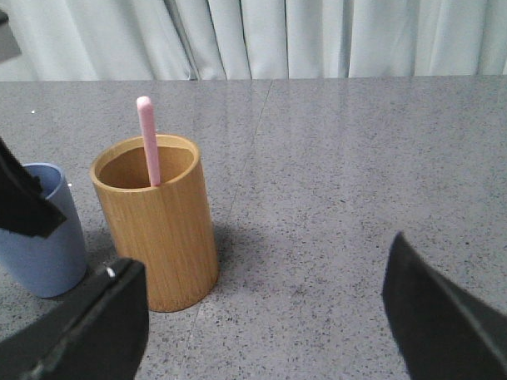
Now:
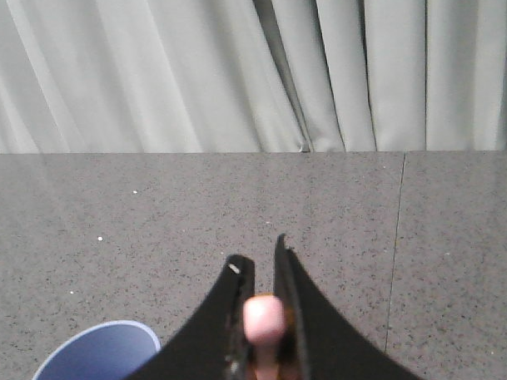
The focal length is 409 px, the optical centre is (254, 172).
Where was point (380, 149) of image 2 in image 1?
[253, 77]
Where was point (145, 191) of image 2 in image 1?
[43, 111]
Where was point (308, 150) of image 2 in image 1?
[195, 78]
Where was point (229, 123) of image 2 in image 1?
[123, 52]
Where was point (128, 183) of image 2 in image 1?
[25, 105]
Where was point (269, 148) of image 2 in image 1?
[161, 76]
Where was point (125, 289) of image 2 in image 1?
hidden
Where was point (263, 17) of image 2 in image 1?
out of view
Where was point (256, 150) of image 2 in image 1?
[150, 78]
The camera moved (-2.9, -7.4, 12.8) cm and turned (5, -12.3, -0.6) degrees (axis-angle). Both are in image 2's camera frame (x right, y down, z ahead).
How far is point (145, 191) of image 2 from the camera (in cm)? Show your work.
Match in image 1: (43, 111)
Lens distortion: small
Corrected for the turn = (43, 111) rotated by (-5, 12.3, 0.6) degrees = (146, 149)
Parallax in y = 149 - 191 = -42 px
Pixels from centre = 149 - 172 = -23 px
Depth = (focal length * move down - pixels from centre * move ahead) / parallax = (409 * (-7.4) - (-23) * 12.8) / (-42) = (-3026.6 - (-294.4)) / (-42) = -2732.2 / (-42) = 65.1 cm
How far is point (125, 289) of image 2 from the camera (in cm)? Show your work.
Match in image 1: hidden, so can't triangulate
Estimated depth: about 46.0 cm
